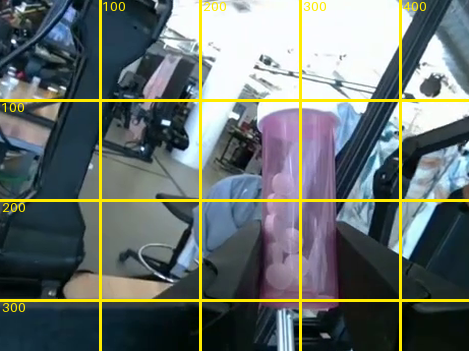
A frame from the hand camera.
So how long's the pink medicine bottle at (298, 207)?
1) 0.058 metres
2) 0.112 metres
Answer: 1)
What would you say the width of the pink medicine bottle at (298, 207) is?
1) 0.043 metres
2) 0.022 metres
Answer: 2)
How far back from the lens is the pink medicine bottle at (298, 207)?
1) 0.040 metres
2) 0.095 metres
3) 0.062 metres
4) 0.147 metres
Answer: 2)
